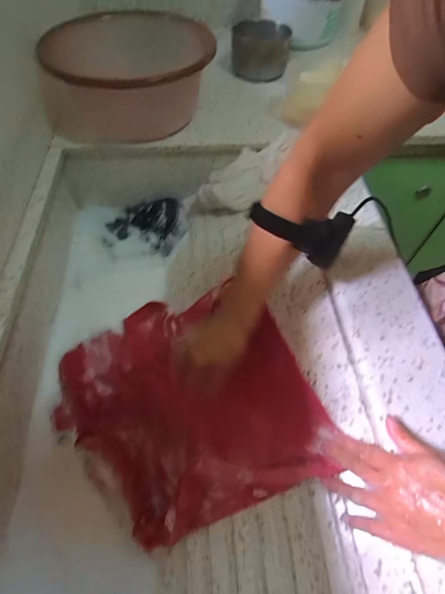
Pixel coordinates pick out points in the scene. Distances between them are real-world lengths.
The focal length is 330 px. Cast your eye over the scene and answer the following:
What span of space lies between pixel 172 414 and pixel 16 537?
22.8 cm

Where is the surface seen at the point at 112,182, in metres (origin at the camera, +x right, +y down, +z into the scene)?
(-0.231, -0.240, 0.692)

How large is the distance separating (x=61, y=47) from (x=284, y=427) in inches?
30.85

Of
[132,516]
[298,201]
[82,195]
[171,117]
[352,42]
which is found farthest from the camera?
[352,42]

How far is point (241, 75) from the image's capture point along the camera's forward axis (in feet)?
2.47

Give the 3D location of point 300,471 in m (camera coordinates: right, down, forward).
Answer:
(0.090, 0.200, 0.380)

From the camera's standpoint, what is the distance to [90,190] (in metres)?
0.69

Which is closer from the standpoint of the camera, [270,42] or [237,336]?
[237,336]

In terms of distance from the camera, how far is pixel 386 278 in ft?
1.51

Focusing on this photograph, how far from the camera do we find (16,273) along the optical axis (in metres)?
0.45

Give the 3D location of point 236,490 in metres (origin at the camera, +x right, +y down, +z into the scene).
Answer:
(0.018, 0.240, 0.409)

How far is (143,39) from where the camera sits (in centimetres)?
69.6

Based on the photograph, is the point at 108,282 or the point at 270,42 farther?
the point at 270,42

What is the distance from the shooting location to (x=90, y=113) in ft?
1.80

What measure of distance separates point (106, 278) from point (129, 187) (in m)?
0.21

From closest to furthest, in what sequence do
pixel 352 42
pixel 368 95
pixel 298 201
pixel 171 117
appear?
pixel 368 95
pixel 298 201
pixel 171 117
pixel 352 42

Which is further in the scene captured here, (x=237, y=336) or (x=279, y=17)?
(x=279, y=17)

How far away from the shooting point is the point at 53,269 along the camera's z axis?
2.094 ft

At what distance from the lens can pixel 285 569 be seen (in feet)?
1.16

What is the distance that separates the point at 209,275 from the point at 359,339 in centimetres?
28.7

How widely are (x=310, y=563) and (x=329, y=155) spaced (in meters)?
0.41

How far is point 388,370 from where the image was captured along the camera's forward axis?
1.276 feet

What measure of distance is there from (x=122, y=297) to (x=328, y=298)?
0.39 metres
